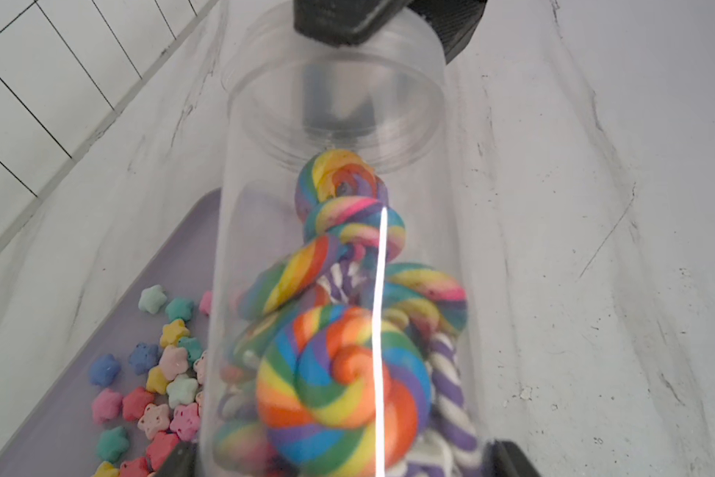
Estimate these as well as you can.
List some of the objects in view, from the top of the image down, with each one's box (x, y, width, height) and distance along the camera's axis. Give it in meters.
- rainbow swirl lollipop: [295, 148, 93, 72]; 0.092 m
- rainbow swirl lollipop: [359, 262, 108, 88]; 0.080 m

